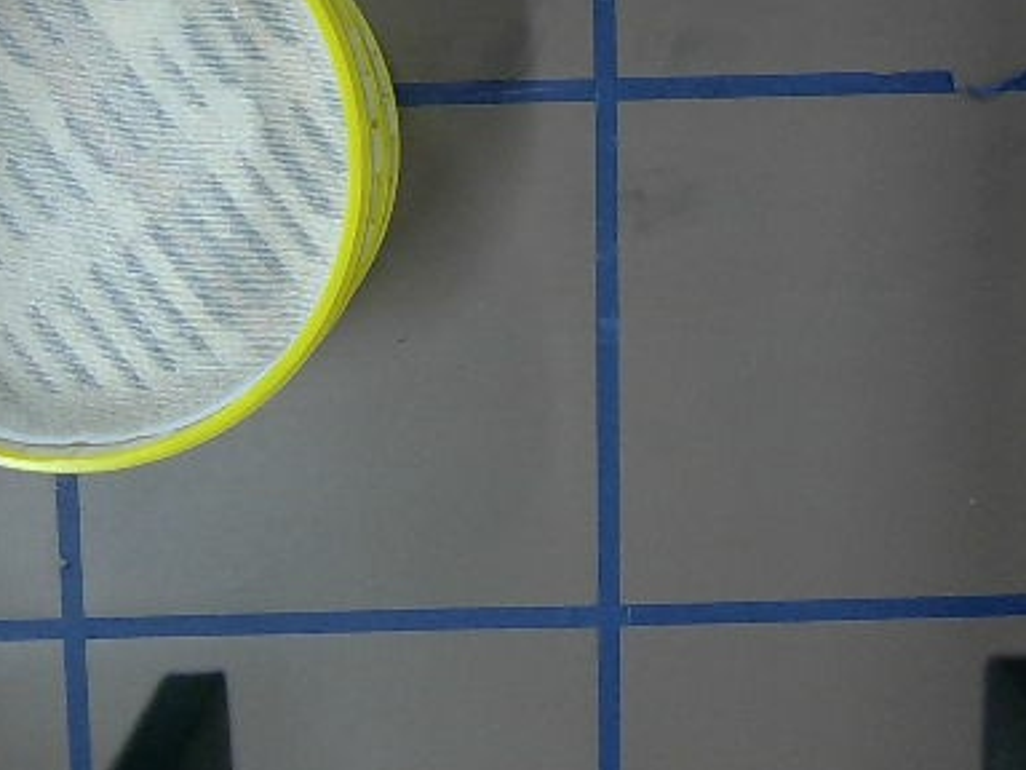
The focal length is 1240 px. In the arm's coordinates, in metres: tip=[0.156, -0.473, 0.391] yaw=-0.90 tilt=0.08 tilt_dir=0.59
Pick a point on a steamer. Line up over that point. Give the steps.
Steamer: at (60, 153)
Spot straight below the gripper: (530, 333)
Error right in the picture ≈ -0.176 m
Error up in the picture ≈ 0.080 m
Picture right, in the arm's axes = (cos(yaw), sin(yaw)) = (cos(-0.90), sin(-0.90)) = (0.622, -0.783)
Picture up, in the arm's axes = (-sin(yaw), cos(yaw)) = (0.783, 0.622)
Move = error right * picture right + error up * picture up = -0.176 * (0.622, -0.783) + 0.080 * (0.783, 0.622) = (-0.047, 0.188) m
Target = tip + move = (0.156, -0.473) + (-0.047, 0.188) = (0.109, -0.285) m
Distance to move = sqrt((-0.047)^2 + 0.188^2) = 0.194 m
Already lined up (within 0.02 m)? 0.194 >= 0.02, so no
